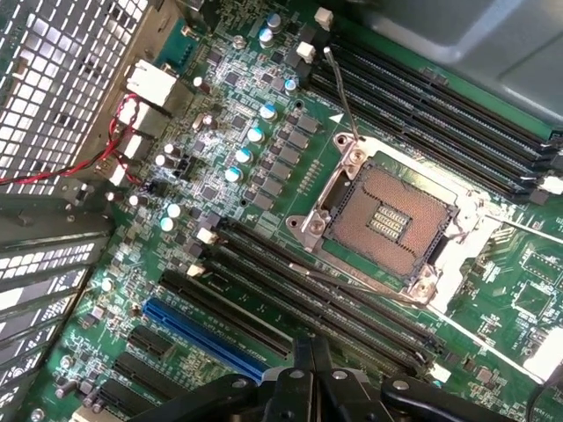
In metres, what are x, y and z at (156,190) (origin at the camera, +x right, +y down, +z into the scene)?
(-0.072, -0.014, 0.201)

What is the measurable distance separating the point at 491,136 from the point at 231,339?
0.192 m

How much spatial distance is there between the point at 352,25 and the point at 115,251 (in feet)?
0.651

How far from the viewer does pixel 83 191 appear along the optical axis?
192mm

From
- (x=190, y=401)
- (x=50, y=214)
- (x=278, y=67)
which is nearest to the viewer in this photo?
(x=190, y=401)

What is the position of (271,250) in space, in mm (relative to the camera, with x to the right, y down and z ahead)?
(-5, 20, 203)

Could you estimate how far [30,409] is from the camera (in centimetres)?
22.6

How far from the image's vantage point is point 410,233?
19.9cm

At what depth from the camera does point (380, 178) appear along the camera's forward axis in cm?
20.0

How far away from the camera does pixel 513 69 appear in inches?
6.64

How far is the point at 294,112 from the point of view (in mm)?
205

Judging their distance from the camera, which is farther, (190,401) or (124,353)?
(124,353)

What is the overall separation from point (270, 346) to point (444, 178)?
0.459 feet

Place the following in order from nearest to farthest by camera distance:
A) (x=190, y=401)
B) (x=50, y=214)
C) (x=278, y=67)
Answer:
(x=190, y=401)
(x=50, y=214)
(x=278, y=67)

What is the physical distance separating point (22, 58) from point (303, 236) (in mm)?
153

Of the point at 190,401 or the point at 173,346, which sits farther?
the point at 173,346

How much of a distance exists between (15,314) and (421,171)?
229 mm

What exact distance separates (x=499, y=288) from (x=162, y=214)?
8.06 inches

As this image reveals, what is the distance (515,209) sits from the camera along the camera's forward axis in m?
0.195

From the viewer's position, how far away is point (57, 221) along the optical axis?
0.601ft

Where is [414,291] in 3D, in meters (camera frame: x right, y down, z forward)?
(0.076, 0.043, 0.196)

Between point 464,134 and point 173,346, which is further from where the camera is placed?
point 173,346

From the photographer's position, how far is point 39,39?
130 millimetres
